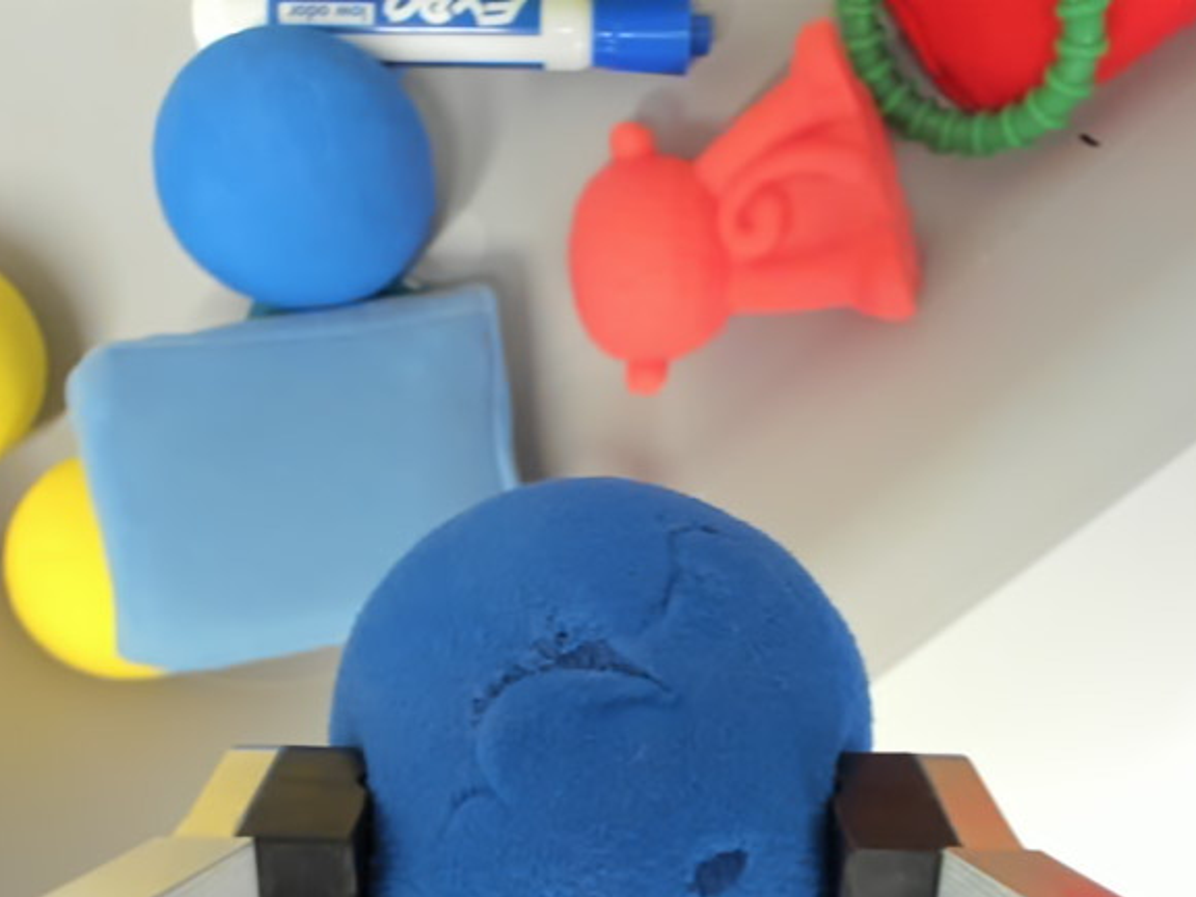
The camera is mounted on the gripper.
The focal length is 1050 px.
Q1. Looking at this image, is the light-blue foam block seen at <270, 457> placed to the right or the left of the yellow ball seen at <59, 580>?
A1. right

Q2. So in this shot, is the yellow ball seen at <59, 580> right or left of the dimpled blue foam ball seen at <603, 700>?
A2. left

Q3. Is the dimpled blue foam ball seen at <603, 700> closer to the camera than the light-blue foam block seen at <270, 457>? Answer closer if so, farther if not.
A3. closer

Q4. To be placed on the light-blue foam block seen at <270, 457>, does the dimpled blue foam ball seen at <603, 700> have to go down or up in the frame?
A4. up

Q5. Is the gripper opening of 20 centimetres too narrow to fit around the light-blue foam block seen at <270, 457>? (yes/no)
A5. no

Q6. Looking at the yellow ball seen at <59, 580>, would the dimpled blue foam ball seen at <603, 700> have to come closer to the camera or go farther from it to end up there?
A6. farther

